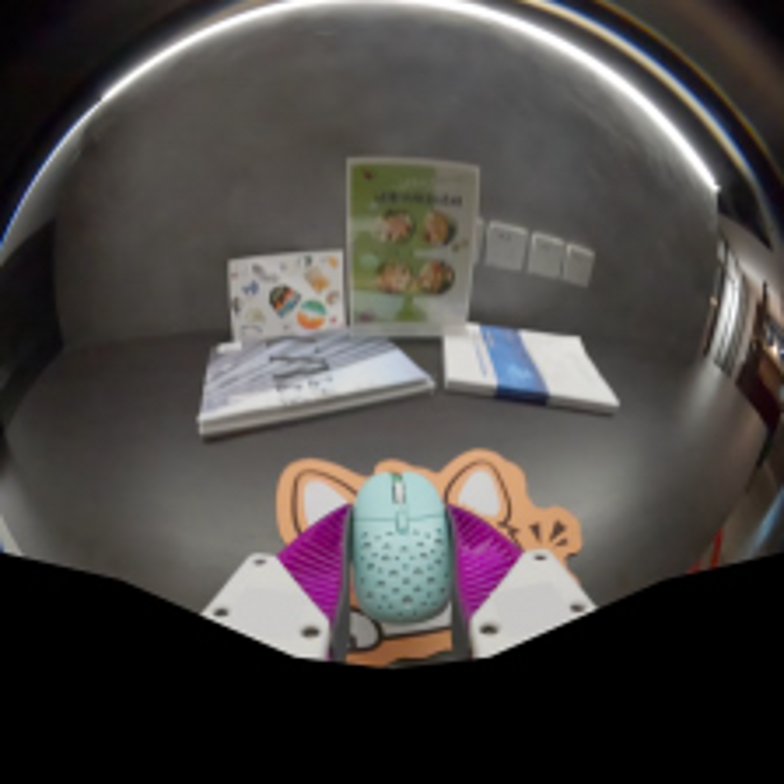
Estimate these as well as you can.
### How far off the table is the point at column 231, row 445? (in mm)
0

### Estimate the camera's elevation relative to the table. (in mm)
228

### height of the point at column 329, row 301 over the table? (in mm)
59

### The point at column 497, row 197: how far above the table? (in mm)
290

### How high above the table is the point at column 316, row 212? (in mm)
224

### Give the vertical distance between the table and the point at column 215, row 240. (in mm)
189

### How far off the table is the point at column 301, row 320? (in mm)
32

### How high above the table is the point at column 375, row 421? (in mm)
0

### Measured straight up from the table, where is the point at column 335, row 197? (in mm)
253

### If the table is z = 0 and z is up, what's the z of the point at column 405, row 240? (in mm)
182

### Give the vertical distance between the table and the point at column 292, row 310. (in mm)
49

